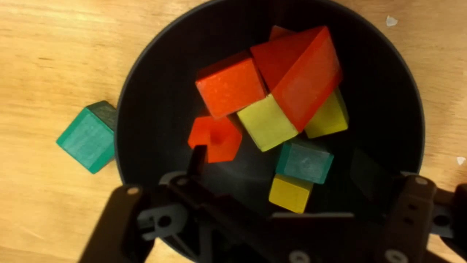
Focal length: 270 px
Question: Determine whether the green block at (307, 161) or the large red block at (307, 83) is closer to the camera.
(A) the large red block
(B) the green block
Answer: A

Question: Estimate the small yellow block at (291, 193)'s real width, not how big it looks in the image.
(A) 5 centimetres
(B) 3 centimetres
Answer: B

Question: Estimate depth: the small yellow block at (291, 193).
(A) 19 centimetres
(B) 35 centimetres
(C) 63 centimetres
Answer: A

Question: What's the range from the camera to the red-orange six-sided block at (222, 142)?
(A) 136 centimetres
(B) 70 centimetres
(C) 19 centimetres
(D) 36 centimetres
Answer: C

